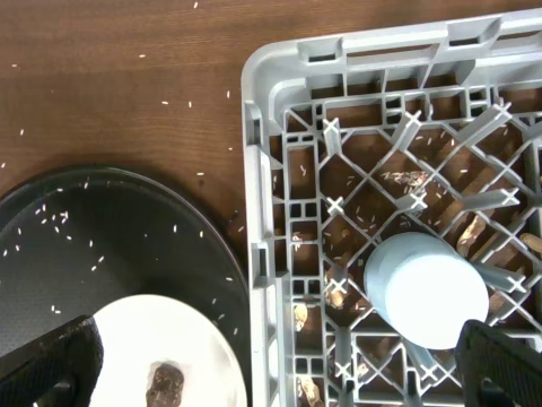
the light-blue cup near (426, 288) side relative to gripper (left/right) ... right
forward reach from fingertips to the light-blue cup near (426, 288) ... 4 in
gripper advance to level with the pale plate near (155, 331) ... 8 in
the pale plate near (155, 331) L-R distance from jaws ... left 5 in
